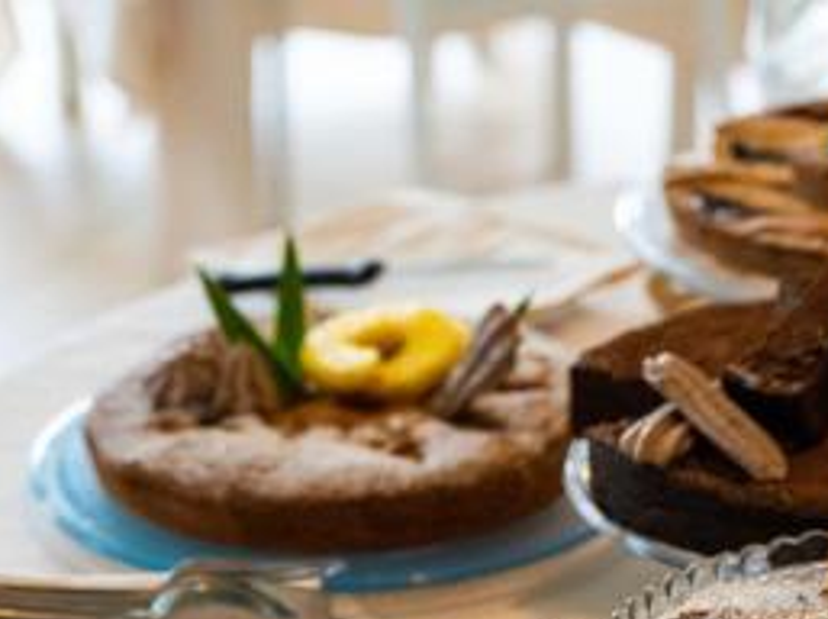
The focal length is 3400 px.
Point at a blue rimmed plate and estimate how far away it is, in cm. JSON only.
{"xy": [346, 575], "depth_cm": 167.6}
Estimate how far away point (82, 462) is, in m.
1.783
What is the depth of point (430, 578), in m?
1.674
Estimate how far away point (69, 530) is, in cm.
171.7
